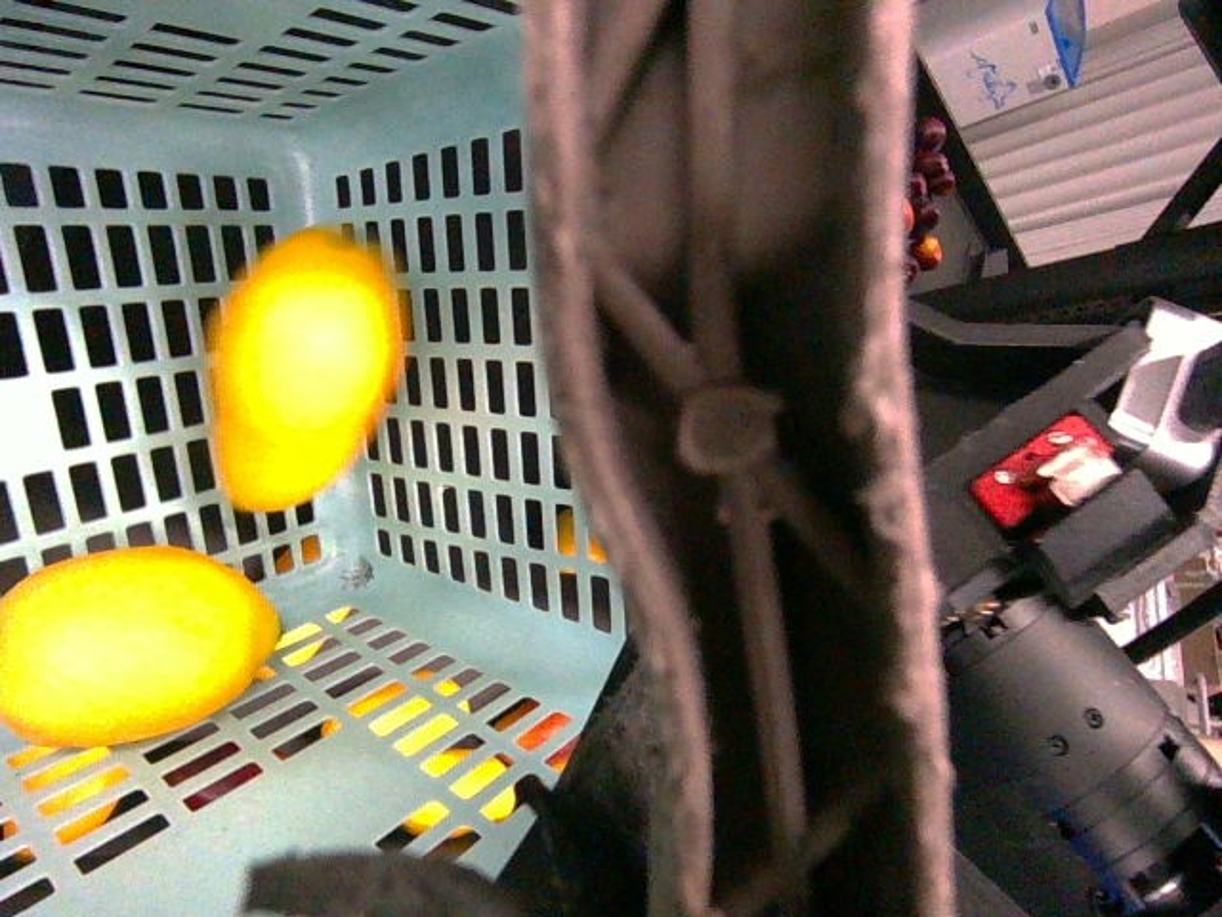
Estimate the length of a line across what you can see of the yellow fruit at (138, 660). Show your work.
True size ≈ 6.5 cm
Edges: (128, 548), (146, 737)
Apparent size = √((146 − 128)² + (737 − 548)²) = 190 px
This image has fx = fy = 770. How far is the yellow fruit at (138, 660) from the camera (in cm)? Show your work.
Depth = focal length × true size / apparent size = 770 × 6.5 / 190 = 26.3 cm
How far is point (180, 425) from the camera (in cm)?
28.4
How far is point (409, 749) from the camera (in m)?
0.258
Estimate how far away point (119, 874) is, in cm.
21.3
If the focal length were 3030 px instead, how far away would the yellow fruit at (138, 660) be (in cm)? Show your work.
Depth = focal length × true size / apparent size = 3030 × 6.5 / 190 = 103.7 cm
